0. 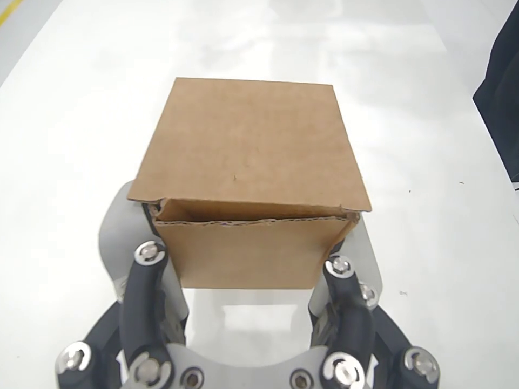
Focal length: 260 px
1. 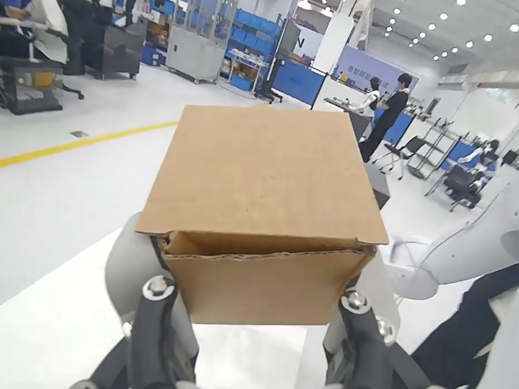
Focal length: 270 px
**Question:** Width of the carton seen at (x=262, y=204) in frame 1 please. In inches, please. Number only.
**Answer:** 3.3

